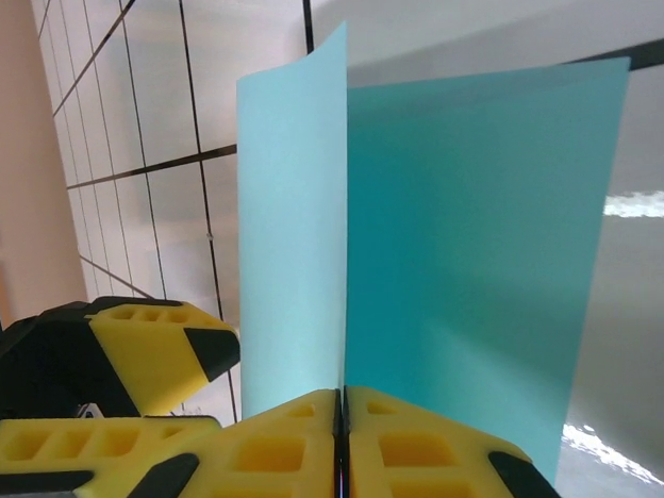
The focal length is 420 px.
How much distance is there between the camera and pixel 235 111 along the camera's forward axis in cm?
17.8

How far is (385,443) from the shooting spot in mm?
69

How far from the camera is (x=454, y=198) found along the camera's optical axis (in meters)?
0.102

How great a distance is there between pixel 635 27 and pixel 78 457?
0.155 m

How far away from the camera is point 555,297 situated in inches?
3.41

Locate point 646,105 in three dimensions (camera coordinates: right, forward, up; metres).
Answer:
(0.052, 0.069, 0.024)

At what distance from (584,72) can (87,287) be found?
26.82 inches

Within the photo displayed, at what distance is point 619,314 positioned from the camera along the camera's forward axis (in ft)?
0.255

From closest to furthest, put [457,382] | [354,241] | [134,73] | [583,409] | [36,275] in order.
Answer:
[583,409] → [457,382] → [354,241] → [134,73] → [36,275]

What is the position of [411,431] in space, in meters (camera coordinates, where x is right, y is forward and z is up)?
(0.013, 0.069, -0.030)

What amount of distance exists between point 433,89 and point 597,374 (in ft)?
0.235

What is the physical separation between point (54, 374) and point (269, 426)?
0.496 ft

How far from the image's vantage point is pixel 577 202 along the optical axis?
0.080m

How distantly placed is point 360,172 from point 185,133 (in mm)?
138

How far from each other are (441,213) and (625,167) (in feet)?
0.133

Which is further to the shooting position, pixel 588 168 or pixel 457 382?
pixel 457 382

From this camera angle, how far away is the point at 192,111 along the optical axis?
0.214m

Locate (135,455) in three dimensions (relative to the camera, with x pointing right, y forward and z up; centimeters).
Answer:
(-5.3, 11.2, -5.6)

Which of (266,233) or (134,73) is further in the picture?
(134,73)

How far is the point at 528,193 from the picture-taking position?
8.7cm

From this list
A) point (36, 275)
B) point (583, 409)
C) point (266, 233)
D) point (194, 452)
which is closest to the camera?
point (194, 452)

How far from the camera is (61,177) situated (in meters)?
0.627

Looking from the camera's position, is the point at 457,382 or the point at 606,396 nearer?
the point at 606,396
